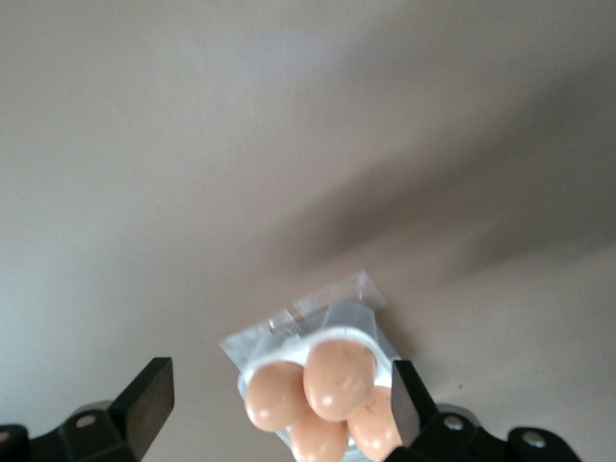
**Jaw opening for the brown egg at (341, 366)? Answer in centimeters. Round it. Leave out the unit.**
4

**Checking: how far is the brown egg at (341, 366) from my camera right now? Answer in centimeters. Round it. Leave out the unit.**
21

